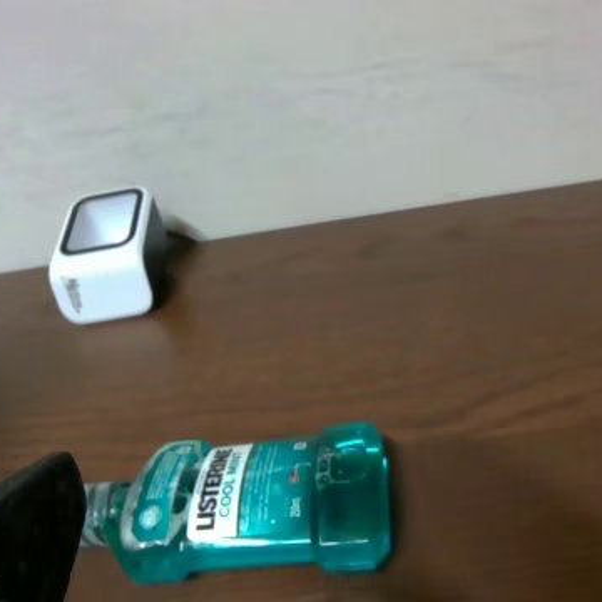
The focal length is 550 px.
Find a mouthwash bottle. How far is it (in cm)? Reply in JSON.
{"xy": [273, 502], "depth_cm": 25.1}
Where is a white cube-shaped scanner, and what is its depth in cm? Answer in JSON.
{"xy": [109, 256], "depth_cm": 47.0}
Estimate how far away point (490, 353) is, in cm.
37.3
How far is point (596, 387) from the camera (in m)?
0.330
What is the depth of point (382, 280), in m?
0.481
